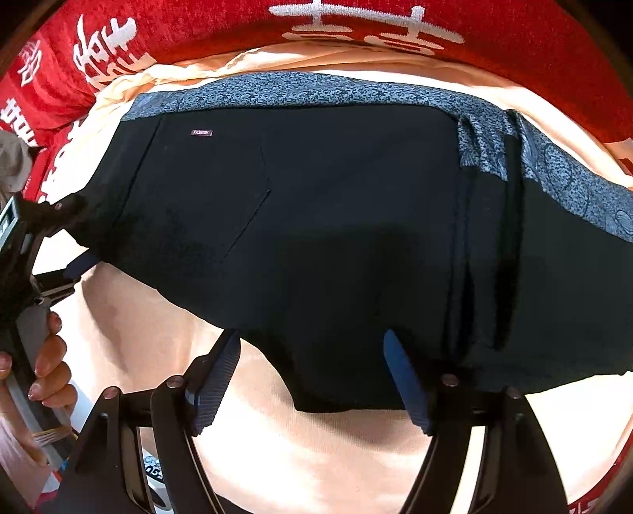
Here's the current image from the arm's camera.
* **3D distance between the blue patterned waistband at (x=301, y=93) and the black fabric pants at (x=317, y=222) (centimetres):** 11
* **the small label at (x=202, y=133) distance to camera (centimetres):** 17
* **the blue patterned waistband at (x=301, y=93) or the black fabric pants at (x=317, y=222) farther away:** blue patterned waistband
* **the pale peach cloth at (x=325, y=455) depth estimate (centimetres):** 12
